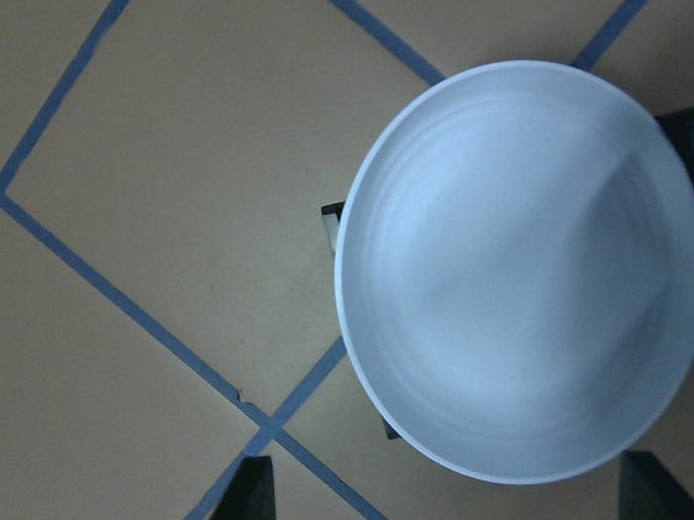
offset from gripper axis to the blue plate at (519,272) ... 51 mm right and 35 mm up.
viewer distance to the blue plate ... 306 mm.
